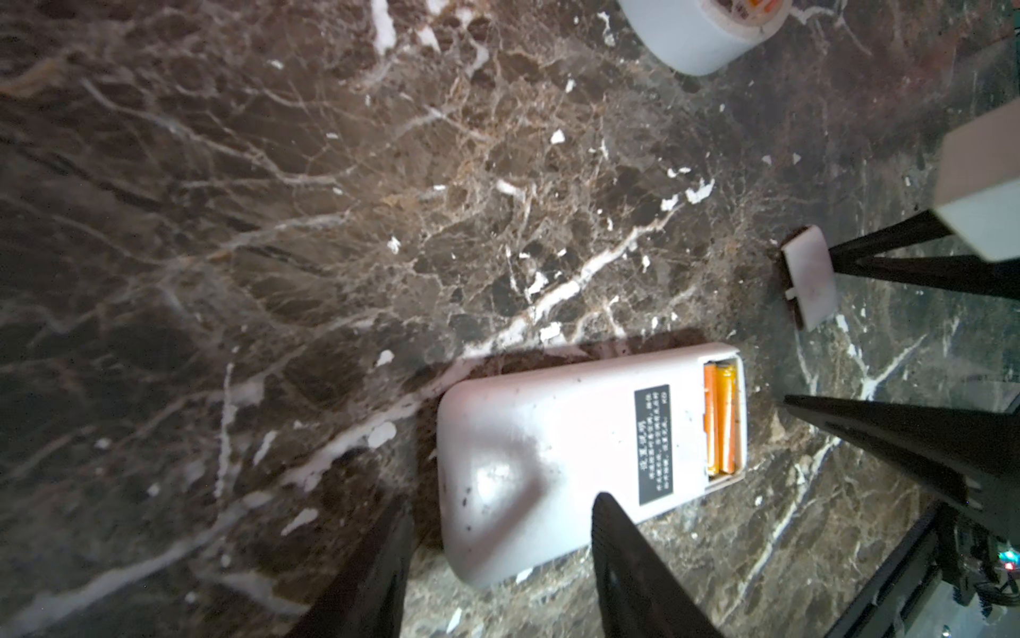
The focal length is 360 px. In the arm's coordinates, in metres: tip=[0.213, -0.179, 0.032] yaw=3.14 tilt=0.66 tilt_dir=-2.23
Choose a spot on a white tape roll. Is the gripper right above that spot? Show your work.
White tape roll: pixel (696, 34)
Going straight down, the gripper lands at: (487, 506)
Gap right in the image: about 0.089 m
Gap up in the image: about 0.153 m
Image right, in the arm's axes = (cos(yaw), sin(yaw)) = (cos(3.14), sin(3.14)) = (-1.000, 0.002)
Image up, in the arm's axes = (-sin(yaw), cos(yaw)) = (-0.002, -1.000)
Move = gap right * image right + gap up * image up = 0.089 * (-1.000, 0.002) + 0.153 * (-0.002, -1.000) = (-0.089, -0.153) m
New position = tip + move = (0.213, -0.179) + (-0.089, -0.153) = (0.124, -0.332) m
Distance to move = sqrt((-0.089)^2 + (-0.153)^2) = 0.177 m
Lined up (within 0.02 m)? 0.177 >= 0.02, so no
